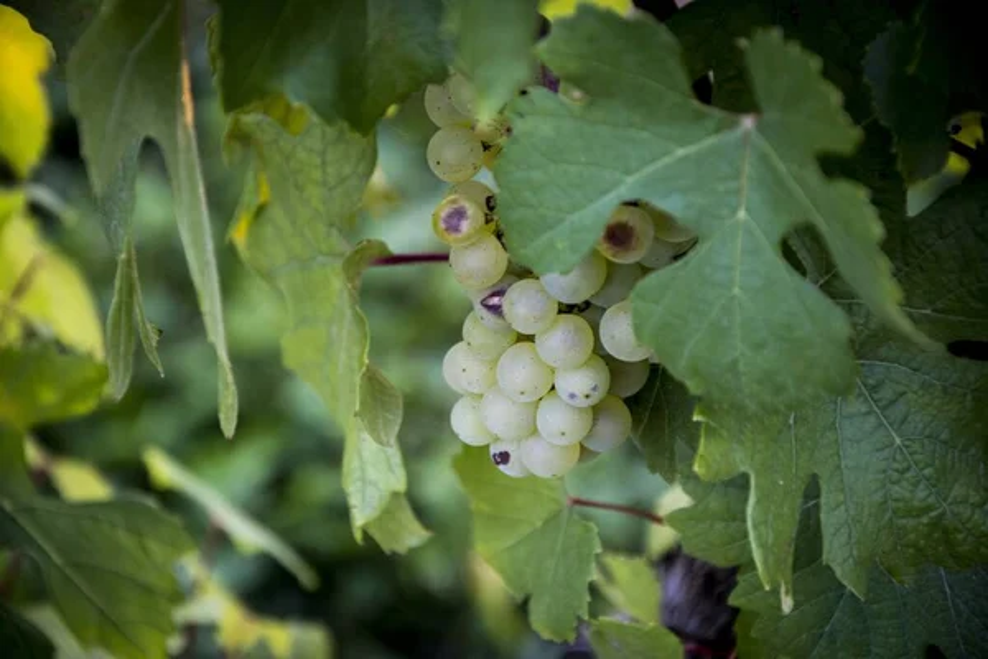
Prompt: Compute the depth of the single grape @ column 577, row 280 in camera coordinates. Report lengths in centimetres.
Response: 39.3 cm or so.

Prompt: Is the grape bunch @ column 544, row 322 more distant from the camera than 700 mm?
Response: no

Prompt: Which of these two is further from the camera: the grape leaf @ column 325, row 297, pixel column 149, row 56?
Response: That's the grape leaf @ column 325, row 297.

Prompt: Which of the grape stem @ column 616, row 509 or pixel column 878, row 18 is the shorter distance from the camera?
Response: I'd say pixel column 878, row 18.

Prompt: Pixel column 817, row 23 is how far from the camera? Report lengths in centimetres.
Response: Estimated at 38.3 cm.

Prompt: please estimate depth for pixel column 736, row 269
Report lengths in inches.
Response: 13.8 in from the camera.

